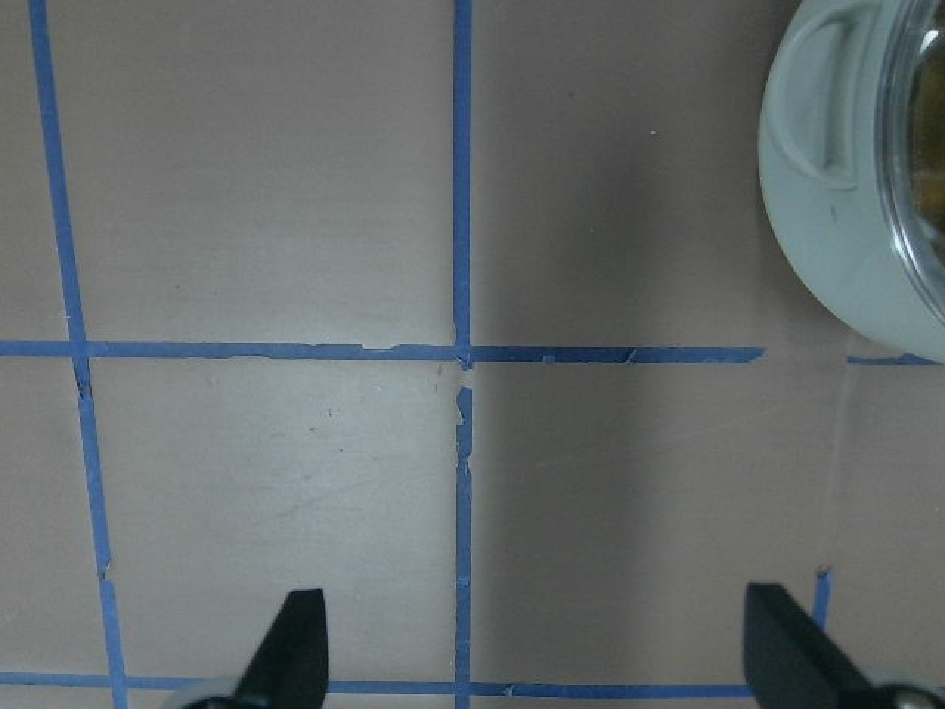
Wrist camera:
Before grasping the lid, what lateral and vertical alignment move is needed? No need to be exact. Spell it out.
Sixteen centimetres to the right and fourteen centimetres up.

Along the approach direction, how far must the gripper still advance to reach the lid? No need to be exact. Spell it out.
Twelve centimetres.

